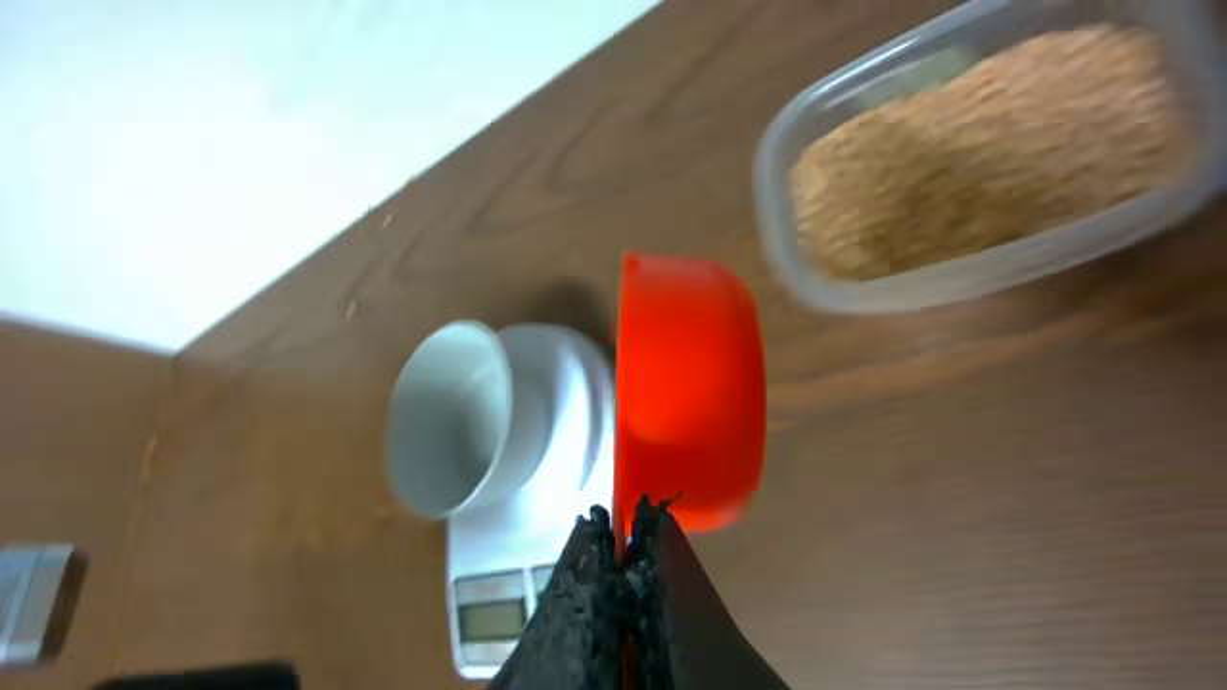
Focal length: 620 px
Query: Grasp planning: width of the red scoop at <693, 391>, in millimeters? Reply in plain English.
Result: The red scoop at <693, 391> is approximately 28 millimeters in width.
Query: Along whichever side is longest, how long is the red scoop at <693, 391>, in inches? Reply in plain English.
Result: At its longest, the red scoop at <693, 391> measures roughly 2.1 inches.
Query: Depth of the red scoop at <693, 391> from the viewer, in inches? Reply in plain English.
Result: From the viewpoint of this photo, the red scoop at <693, 391> is 4.4 inches away.
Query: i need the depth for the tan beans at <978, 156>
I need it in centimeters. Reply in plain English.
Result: The tan beans at <978, 156> has a depth from the camera of 25.9 centimeters.
